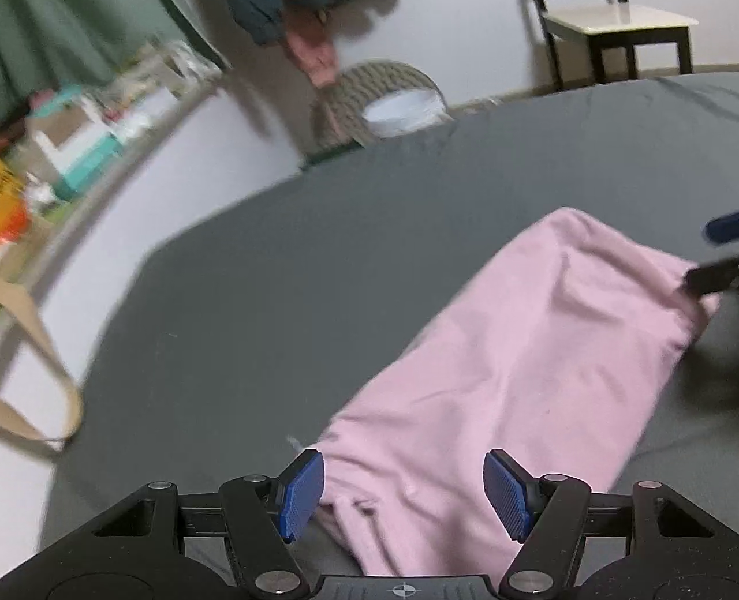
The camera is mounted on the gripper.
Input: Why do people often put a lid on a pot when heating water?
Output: A lid keeps the heat in, so the water boils faster.
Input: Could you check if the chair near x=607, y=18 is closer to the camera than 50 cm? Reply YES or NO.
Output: NO
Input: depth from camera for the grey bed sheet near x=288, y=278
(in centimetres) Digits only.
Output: 43.4
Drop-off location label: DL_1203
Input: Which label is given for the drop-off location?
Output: DL_1203
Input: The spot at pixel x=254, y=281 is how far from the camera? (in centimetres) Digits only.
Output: 45.6
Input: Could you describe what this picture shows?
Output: A black gripper with blue finger pads is over a pink cloth on a dark grey surface, with a cluttered shelf, a woven basket and a chair in the background.
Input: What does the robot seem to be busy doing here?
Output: It seems to be handling a piece of pink cloth, perhaps to fold or straighten it.
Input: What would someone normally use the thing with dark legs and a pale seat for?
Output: It is normally used for sitting on.
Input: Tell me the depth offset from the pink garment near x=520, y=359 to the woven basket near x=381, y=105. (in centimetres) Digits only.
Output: 107.5
